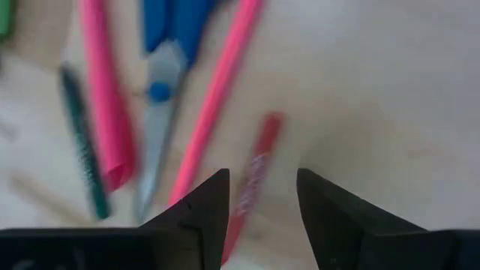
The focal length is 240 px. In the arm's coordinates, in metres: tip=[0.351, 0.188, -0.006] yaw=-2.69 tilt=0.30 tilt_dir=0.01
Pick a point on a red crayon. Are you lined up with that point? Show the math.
Red crayon: pixel (252, 184)
Going straight down, the gripper lands at: (266, 173)
Offset right in the image ≈ -0.006 m
Offset up in the image ≈ -0.006 m
Image right, in the arm's axes = (cos(yaw), sin(yaw)) = (cos(-2.69), sin(-2.69)) = (-0.900, -0.436)
Image up, in the arm's axes = (-sin(yaw), cos(yaw)) = (0.436, -0.900)
Move = offset right × image right + offset up × image up = -0.006 × (-0.900, -0.436) + (-0.006) × (0.436, -0.900) = (0.003, 0.008) m
New position = tip + move = (0.351, 0.188) + (0.003, 0.008) = (0.354, 0.196) m
Distance to move = √(0.003² + 0.008²) = 0.009 m
Lined up (within 0.02 m)? 0.009 < 0.02, so yes
